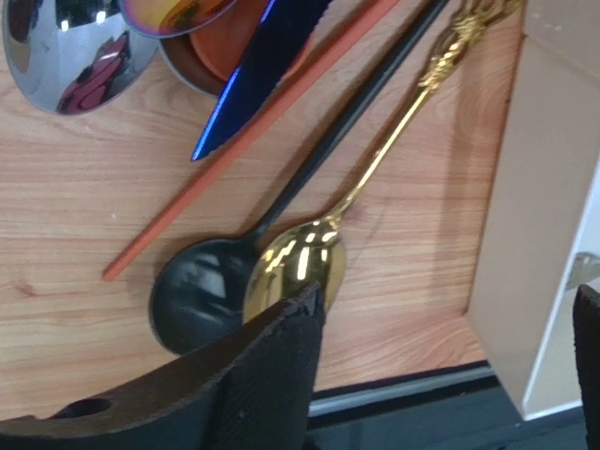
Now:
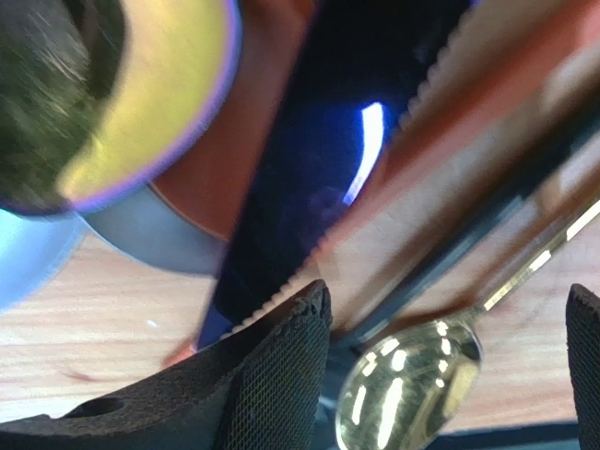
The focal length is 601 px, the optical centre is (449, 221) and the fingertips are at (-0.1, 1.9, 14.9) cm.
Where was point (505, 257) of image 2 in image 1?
[362, 163]
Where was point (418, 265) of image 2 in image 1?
[305, 161]
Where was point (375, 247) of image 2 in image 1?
[283, 145]
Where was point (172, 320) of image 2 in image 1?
[130, 213]
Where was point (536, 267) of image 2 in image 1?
[379, 174]
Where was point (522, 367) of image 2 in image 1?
[369, 292]
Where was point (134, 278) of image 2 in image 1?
[117, 160]
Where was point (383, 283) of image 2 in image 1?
[282, 180]
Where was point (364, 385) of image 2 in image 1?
[259, 288]
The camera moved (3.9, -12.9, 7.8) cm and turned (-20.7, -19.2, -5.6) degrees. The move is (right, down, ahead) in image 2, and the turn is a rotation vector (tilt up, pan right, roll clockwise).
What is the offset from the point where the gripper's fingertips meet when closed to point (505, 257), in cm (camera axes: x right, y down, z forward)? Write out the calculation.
In image 1: (362, 163)
Lens distortion: small
Corrected for the turn = (362, 163) rotated by (20.7, 19.2, 5.6) degrees = (588, -78)
Parallax in y = -78 - 257 = -335 px
Pixels from centre = -78 - 221 = -299 px
Depth = (focal length * move down - pixels from centre * move ahead) / parallax = (601 * (-12.9) - (-299) * 7.8) / (-335) = (-7752.9 - (-2332.2)) / (-335) = -5420.7 / (-335) = 16.2 cm
Right of the camera = (x - centre x) * depth / focal length = (505 - 449) * 16.2 / 601 = 1.5 cm
Down from the camera = (y - centre y) * depth / focal length = (257 - 221) * 16.2 / 601 = 1.0 cm
From the fingertips = (right, down, depth) - fingertips = (1.5, 1.0, 16.2) - (-0.1, 1.9, 14.9) = (1.6, -0.9, 1.3) cm
Would closing now pinch that exact spot? no
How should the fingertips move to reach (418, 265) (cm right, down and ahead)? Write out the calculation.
In image 1: (305, 161)
Lens distortion: small
Corrected for the turn = (305, 161) rotated by (20.7, 19.2, 5.6) degrees = (525, -80)
Parallax in y = -80 - 265 = -345 px
Pixels from centre = -80 - 221 = -301 px
Depth = (focal length * move down - pixels from centre * move ahead) / parallax = (601 * (-12.9) - (-301) * 7.8) / (-345) = (-7752.9 - (-2347.8)) / (-345) = -5405.1 / (-345) = 15.7 cm
Right of the camera = (x - centre x) * depth / focal length = (418 - 449) * 15.7 / 601 = -0.8 cm
Down from the camera = (y - centre y) * depth / focal length = (265 - 221) * 15.7 / 601 = 1.1 cm
From the fingertips = (right, down, depth) - fingertips = (-0.8, 1.1, 15.7) - (-0.1, 1.9, 14.9) = (-0.7, -0.8, 0.8) cm
Would closing now pinch that exact spot? maybe
